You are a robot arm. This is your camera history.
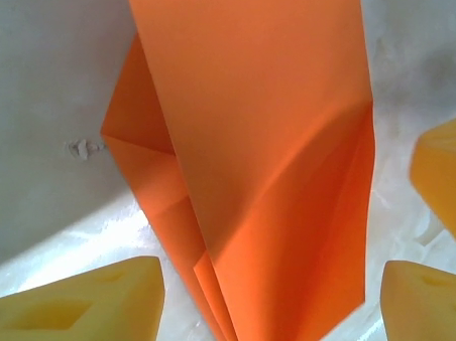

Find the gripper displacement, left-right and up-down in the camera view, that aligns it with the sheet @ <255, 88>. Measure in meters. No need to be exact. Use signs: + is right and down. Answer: (-0.01, -0.03)
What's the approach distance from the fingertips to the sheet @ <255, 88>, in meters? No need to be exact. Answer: 0.05
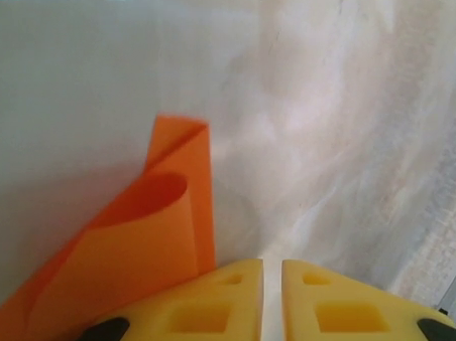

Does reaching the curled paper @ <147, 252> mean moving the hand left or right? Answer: left
